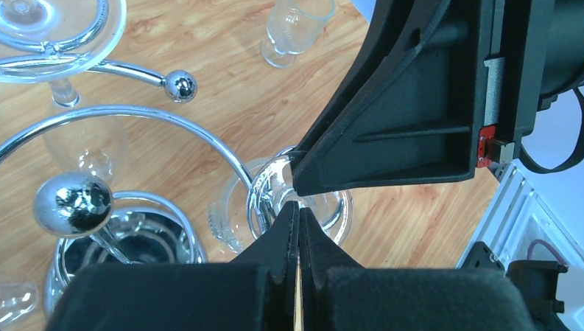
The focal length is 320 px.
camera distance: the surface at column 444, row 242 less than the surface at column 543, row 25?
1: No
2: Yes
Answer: 1: No
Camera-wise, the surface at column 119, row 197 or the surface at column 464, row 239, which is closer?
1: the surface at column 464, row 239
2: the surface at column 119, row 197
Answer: 2: the surface at column 119, row 197
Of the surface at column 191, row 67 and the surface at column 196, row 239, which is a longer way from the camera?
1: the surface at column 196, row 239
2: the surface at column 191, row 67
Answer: 2: the surface at column 191, row 67
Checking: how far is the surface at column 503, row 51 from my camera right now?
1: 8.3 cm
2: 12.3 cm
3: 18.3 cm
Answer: 2: 12.3 cm
